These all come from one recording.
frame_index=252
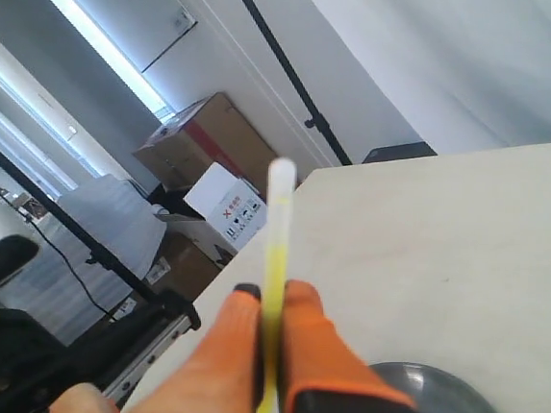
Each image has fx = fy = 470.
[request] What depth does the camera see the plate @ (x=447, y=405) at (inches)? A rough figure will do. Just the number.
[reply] 16
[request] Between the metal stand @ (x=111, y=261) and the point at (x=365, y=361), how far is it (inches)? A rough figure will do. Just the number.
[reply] 42
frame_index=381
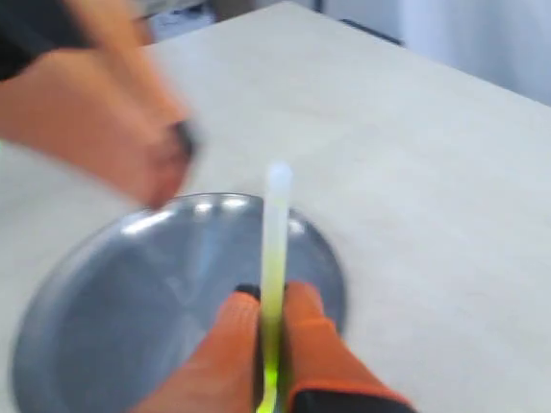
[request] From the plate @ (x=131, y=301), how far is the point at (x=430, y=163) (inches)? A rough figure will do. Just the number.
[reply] 13
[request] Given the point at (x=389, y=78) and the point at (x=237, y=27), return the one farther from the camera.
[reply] point at (x=237, y=27)
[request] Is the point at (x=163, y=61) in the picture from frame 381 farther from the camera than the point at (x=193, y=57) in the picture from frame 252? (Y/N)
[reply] N
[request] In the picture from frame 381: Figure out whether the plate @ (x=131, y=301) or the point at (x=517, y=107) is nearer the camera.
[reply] plate @ (x=131, y=301)
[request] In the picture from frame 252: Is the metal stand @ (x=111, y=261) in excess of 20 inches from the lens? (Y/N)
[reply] Y
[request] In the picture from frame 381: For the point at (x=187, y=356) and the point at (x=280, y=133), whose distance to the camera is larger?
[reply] point at (x=280, y=133)
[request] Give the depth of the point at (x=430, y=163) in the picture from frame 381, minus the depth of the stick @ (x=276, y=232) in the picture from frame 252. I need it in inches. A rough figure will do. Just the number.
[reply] 16
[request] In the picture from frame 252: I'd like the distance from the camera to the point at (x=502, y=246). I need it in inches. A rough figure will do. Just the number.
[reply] 20
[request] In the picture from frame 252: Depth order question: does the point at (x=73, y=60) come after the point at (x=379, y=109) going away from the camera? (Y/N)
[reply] Y
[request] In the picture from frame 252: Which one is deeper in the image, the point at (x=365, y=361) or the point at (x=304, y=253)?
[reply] point at (x=304, y=253)
